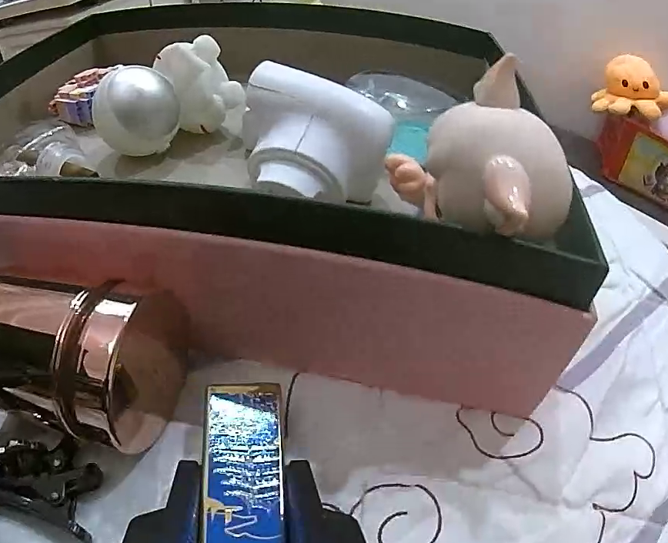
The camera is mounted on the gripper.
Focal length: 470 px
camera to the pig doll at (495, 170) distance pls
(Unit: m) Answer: It's 0.098 m away.
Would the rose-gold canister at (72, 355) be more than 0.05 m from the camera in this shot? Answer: Yes.
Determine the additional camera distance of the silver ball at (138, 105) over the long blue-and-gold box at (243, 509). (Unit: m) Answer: Roughly 0.106 m.
